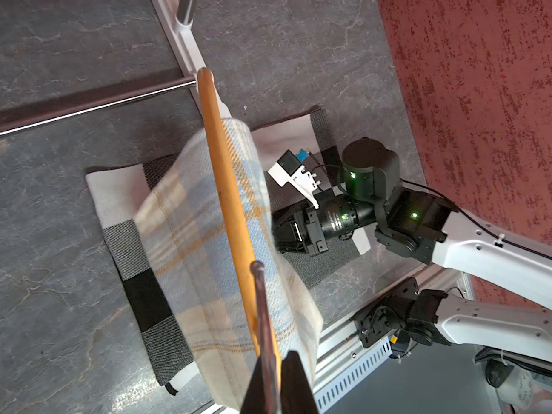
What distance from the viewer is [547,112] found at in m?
0.562

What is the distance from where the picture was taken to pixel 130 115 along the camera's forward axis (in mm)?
443

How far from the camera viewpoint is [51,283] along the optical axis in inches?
15.05

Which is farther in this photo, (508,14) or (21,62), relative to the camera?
(508,14)

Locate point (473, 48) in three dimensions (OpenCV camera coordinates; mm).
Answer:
(445, -335, 634)

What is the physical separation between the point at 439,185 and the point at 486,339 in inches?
18.38

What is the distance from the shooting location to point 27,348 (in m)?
0.366

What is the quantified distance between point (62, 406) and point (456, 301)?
2.000 ft

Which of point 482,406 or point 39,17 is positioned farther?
point 482,406

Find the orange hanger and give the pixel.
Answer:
(231,202)

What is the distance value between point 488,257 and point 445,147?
511 mm

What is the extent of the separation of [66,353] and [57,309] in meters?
0.055

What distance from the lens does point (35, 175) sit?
1.260ft

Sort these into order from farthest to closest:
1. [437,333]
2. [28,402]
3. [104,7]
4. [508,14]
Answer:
[508,14]
[437,333]
[104,7]
[28,402]

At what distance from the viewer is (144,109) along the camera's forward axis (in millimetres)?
453

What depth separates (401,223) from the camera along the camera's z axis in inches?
15.07

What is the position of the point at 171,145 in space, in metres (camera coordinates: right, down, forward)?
(-0.170, -0.094, 0.466)

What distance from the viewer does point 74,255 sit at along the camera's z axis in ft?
1.300
